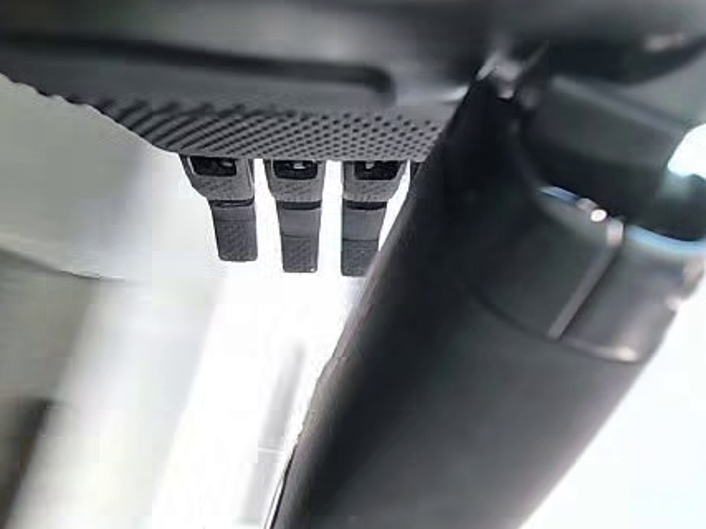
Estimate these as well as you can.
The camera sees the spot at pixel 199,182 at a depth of 12.8 cm.
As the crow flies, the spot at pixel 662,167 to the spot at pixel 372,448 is 4.6 cm.
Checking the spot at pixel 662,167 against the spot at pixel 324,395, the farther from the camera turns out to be the spot at pixel 324,395.
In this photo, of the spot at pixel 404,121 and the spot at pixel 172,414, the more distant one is the spot at pixel 172,414.
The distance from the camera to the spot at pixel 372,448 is 6.5 cm.
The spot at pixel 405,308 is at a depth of 5.9 cm.
